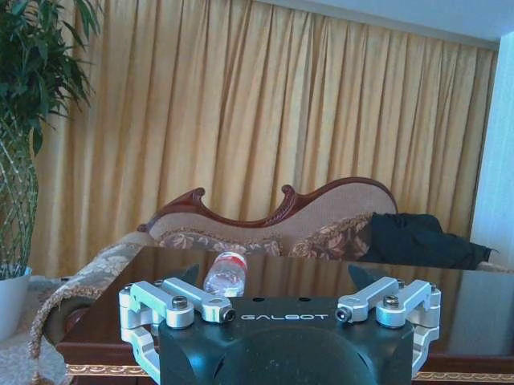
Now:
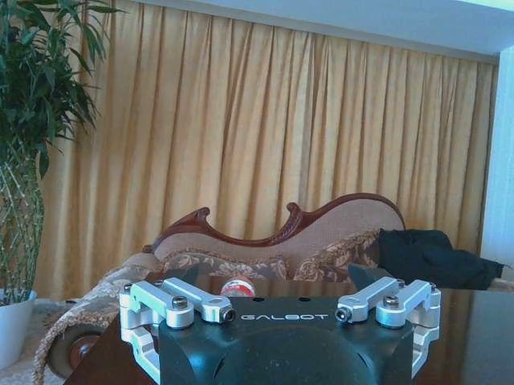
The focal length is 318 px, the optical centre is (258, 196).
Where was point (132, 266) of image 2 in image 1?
[127, 244]
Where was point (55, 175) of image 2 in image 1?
[49, 152]
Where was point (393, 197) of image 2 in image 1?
[387, 182]
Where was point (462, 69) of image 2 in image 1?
[461, 54]
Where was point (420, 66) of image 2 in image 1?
[420, 51]
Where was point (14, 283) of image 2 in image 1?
[9, 259]
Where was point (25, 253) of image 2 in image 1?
[19, 229]
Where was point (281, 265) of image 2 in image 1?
[274, 246]
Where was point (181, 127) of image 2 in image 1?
[177, 107]
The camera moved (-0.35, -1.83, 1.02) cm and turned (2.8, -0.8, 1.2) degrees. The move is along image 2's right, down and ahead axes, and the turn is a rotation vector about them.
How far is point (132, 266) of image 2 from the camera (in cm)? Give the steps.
In image 1: (127, 244)
Lens distortion: small
Without the rotation = (127, 244) rotated by (-2.8, 0.8, -1.2) degrees = (132, 262)
Disparity in y = 262 - 266 = -4 px, too small to triangulate
Depth: about 153.0 cm
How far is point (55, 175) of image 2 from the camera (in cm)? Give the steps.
In image 1: (49, 152)
Lens distortion: small
Without the rotation = (49, 152) rotated by (-2.8, 0.8, -1.2) degrees = (56, 172)
Disparity in y = 172 - 175 = -3 px, too small to triangulate
Depth: about 229.5 cm
